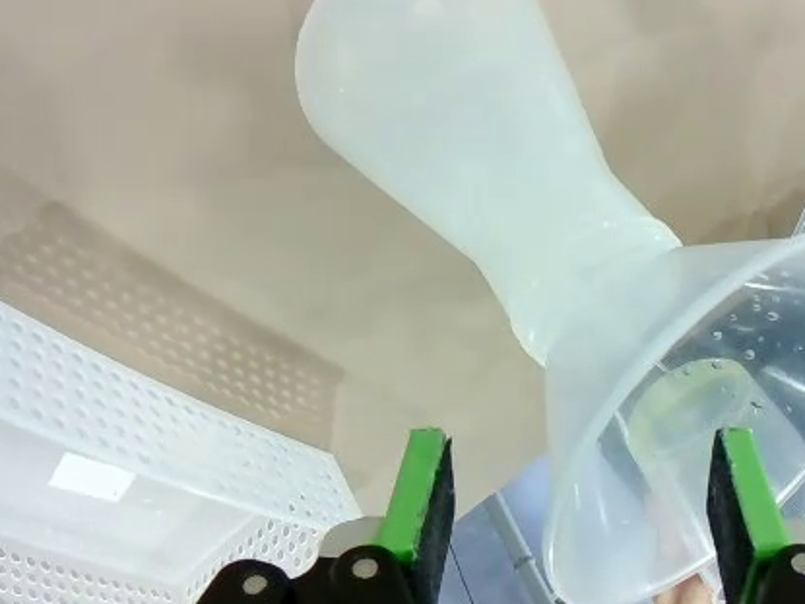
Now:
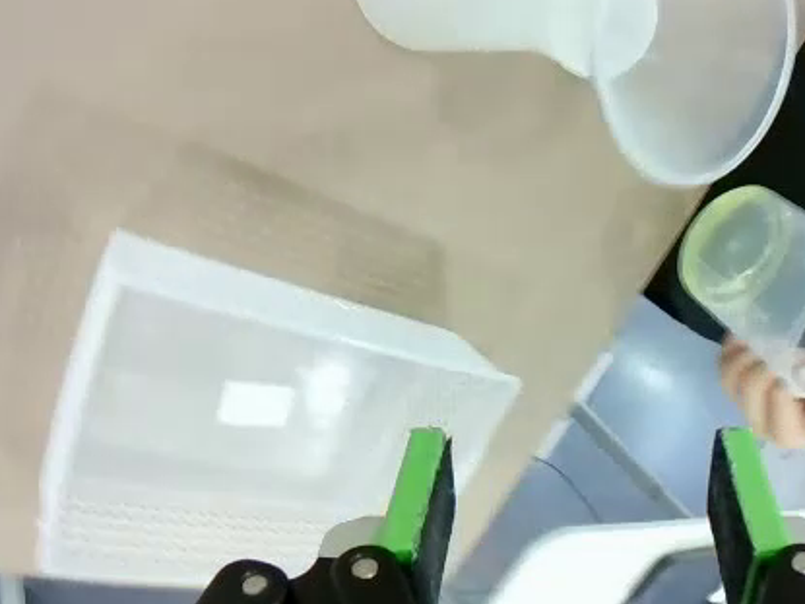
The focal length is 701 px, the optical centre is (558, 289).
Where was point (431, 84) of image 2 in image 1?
[368, 193]
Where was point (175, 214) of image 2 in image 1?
[23, 273]
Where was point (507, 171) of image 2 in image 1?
[437, 305]
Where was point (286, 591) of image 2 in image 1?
on the gripper
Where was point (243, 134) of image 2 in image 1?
[116, 204]
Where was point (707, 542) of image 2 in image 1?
out of view
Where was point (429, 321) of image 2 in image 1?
[306, 436]
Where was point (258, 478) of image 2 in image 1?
[87, 539]
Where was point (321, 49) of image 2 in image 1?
[234, 123]
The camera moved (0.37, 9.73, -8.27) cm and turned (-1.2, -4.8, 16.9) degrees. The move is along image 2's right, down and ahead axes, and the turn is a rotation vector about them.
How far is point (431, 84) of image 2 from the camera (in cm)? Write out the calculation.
Same point in image 1: (368, 193)
Lens distortion: too large to triangulate
Estimated depth ≈ 41.1 cm
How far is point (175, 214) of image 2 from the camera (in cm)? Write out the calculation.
Same point in image 1: (23, 273)
Lens distortion: too large to triangulate
Estimated depth ≈ 35.5 cm
